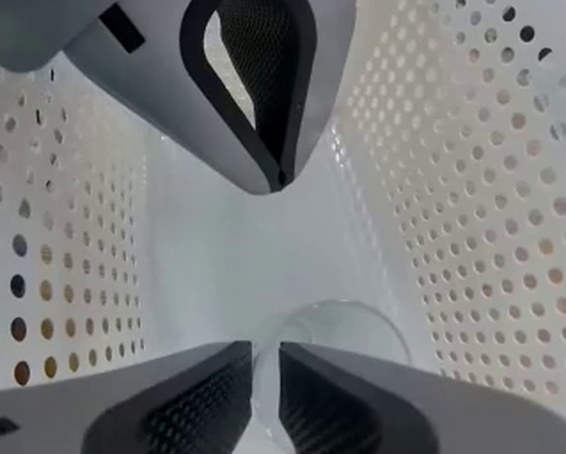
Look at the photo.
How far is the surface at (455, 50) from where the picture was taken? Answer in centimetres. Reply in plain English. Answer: Maybe 15.5 cm.
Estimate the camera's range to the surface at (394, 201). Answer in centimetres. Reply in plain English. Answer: It's 26.9 cm away.
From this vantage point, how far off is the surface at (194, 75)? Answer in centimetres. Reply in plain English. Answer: Around 8.7 cm.
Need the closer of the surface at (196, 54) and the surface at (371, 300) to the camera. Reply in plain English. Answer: The surface at (196, 54) is nearer.
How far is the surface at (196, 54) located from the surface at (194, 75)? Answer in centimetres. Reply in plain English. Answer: Approximately 0.8 cm.
